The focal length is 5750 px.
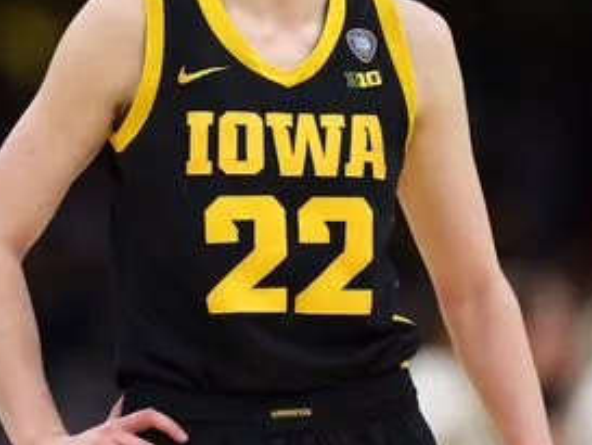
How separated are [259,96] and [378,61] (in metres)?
0.32

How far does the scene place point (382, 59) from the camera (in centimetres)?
971

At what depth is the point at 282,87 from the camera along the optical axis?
950 centimetres

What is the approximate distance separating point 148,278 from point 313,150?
0.34 meters

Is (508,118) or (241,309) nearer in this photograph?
(241,309)

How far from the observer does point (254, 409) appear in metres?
9.27

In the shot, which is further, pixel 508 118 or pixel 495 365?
pixel 508 118

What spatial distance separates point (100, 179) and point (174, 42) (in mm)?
18478

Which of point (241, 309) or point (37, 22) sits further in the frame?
point (37, 22)

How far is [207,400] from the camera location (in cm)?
928

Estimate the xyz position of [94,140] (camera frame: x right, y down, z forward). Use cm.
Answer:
(-33, -14, 949)

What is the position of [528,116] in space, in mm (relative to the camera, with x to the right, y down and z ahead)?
(1168, -535, 28936)

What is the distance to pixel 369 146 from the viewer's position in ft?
31.2

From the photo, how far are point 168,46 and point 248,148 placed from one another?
0.24m

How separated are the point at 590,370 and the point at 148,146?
1110 centimetres

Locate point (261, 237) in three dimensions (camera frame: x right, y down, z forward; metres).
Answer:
(-0.06, 0.02, 9.33)

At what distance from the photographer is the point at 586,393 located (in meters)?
20.1

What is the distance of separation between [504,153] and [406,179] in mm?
18509

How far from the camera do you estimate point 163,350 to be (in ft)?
30.6

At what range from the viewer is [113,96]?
372 inches

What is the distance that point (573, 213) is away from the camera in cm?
2851
